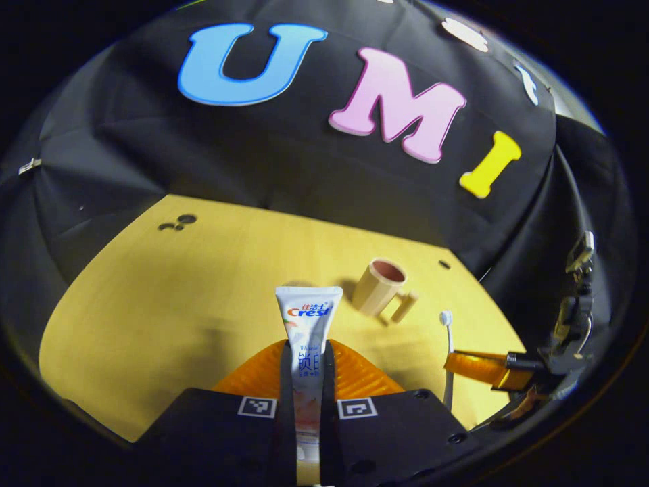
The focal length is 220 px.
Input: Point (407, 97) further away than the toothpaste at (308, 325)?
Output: Yes
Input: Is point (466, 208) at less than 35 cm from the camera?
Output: No
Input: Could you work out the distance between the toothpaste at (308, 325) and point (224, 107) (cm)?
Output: Straight line: 53.9 cm.
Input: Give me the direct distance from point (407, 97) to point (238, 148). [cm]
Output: ~46.9 cm
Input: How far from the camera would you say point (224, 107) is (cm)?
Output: Around 37.4 cm.
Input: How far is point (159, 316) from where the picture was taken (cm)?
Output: It's about 25.3 cm away.
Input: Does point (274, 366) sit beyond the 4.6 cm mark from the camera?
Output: Yes
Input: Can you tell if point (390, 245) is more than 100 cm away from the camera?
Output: No
